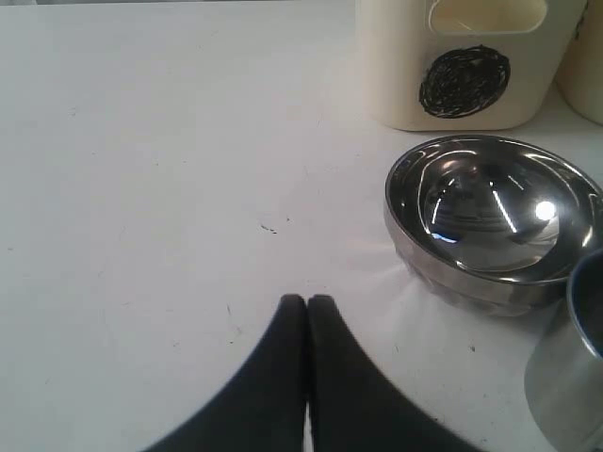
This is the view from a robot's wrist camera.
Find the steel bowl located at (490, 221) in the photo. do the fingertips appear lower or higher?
lower
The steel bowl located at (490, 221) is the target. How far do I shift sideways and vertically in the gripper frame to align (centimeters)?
10.6 to the right, 2.9 down
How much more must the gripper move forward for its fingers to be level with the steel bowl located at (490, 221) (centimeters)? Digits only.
14.2
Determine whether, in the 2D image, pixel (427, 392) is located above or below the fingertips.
below
